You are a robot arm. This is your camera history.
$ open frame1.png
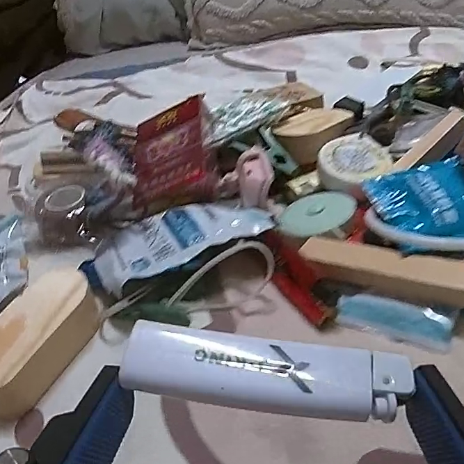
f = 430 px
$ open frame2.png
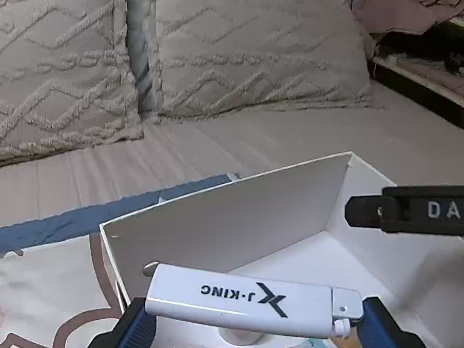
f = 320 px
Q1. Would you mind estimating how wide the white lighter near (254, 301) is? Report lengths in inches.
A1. Approx. 0.7 inches

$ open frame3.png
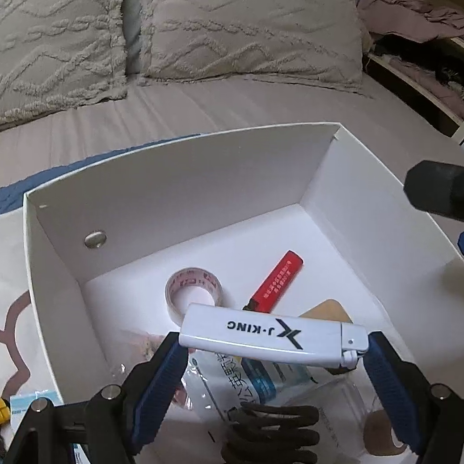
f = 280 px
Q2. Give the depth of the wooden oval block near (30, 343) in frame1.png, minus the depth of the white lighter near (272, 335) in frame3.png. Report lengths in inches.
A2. 2.7 inches

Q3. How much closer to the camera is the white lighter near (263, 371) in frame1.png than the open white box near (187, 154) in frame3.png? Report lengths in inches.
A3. 2.5 inches

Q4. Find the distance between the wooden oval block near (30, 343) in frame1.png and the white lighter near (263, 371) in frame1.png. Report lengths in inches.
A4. Approx. 5.0 inches

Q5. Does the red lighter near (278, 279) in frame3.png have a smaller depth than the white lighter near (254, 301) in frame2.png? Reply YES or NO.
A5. NO

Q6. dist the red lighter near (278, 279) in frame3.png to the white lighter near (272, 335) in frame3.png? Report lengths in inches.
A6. Approx. 5.6 inches

